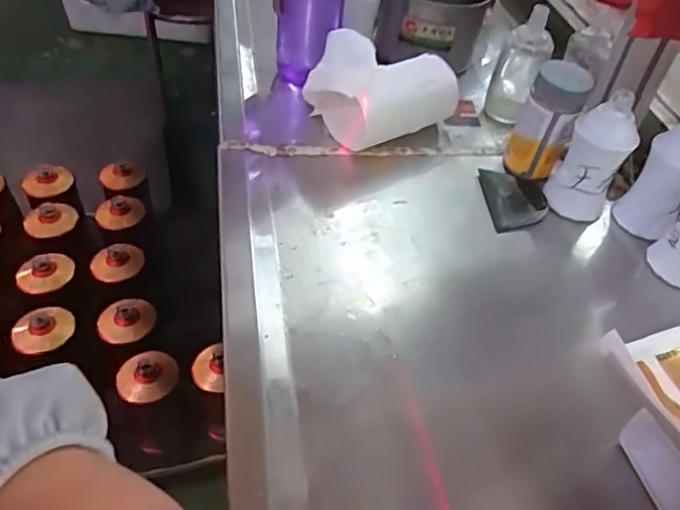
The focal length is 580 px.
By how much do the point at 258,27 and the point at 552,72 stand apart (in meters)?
0.81

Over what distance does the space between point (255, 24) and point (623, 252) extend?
0.89 meters

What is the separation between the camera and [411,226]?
20.38 inches

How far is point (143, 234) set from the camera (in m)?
1.06

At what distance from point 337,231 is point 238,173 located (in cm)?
11.9

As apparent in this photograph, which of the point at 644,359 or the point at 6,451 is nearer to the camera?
the point at 6,451

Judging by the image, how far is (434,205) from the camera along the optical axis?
0.54 m

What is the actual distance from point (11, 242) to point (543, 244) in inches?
35.77

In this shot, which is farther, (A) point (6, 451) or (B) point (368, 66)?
(B) point (368, 66)

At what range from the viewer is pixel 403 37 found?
2.220 feet

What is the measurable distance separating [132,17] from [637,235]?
5.836 ft

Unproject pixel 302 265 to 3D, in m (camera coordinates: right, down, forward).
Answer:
(-0.029, 0.008, 0.463)

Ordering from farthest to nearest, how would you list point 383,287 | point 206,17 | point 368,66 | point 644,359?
point 206,17 > point 368,66 > point 383,287 > point 644,359

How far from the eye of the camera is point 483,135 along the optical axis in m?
0.63

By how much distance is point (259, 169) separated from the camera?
0.55m

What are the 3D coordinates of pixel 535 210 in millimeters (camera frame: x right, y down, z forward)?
(182, -42, 529)

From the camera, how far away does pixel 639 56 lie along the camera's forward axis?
519 mm

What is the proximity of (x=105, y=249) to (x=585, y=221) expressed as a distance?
2.577 feet

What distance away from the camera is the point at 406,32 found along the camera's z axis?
66.7cm

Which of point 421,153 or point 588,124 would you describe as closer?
point 588,124

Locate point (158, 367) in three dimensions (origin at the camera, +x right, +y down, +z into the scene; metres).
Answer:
(-0.257, 0.160, 0.841)

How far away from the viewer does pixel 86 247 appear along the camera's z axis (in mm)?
1025

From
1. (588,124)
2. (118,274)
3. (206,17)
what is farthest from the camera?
(206,17)
